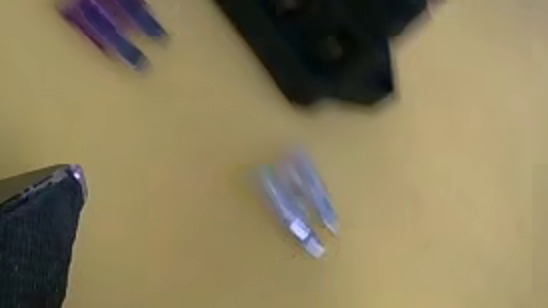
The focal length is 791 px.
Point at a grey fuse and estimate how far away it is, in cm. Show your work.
Position in the image: (300, 200)
Edge pixels: (280, 163), (323, 242)
Size in the image = sqrt((323 - 280)^2 + (242 - 163)^2) = 90 px
Real size ≈ 1.9 cm
Depth = focal length * real size / size in the image = 791 * 1.9 / 90 = 16.7 cm
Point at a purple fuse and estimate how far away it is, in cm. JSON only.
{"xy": [112, 8], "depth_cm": 15.2}
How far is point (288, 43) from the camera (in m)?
0.174
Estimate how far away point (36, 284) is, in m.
0.084
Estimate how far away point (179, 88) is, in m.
0.158
